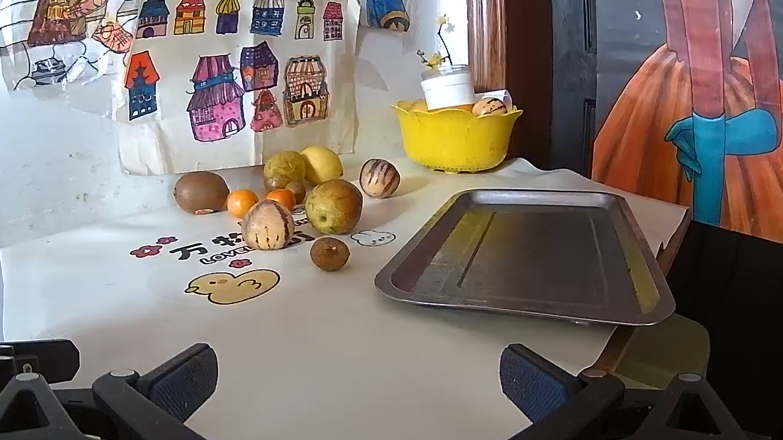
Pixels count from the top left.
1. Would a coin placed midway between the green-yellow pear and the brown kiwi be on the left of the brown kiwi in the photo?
no
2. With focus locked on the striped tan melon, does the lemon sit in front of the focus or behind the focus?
behind the focus
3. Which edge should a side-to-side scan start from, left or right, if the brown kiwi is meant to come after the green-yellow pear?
right
